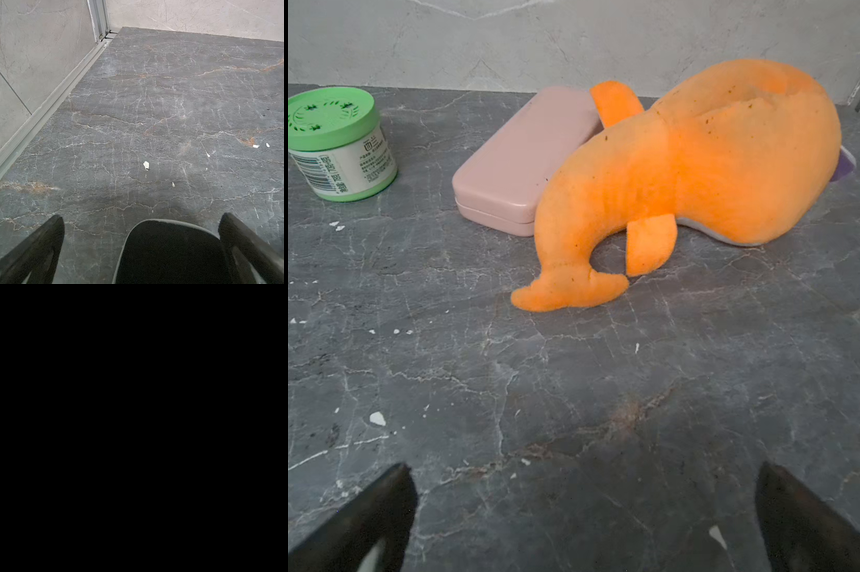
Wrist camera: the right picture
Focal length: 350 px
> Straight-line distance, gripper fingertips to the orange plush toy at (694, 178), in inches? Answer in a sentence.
The gap between the jaw tips and the orange plush toy at (694, 178) is about 6.0 in.
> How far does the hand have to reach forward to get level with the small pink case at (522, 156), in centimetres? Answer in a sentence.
Moving straight along its axis, the tool tip reaches the level of the small pink case at (522, 156) after 20.1 cm.
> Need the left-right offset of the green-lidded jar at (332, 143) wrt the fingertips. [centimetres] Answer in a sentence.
The horizontal offset in the image from the tool tip to the green-lidded jar at (332, 143) is 17.0 cm to the left.
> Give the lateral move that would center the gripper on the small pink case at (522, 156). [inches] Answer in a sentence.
To be in line with the small pink case at (522, 156), the fingertips should slide 2.1 in to the left.
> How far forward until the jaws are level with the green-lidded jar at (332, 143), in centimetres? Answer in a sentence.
The fingertips would draw level with the green-lidded jar at (332, 143) after a forward move of 17.5 cm.
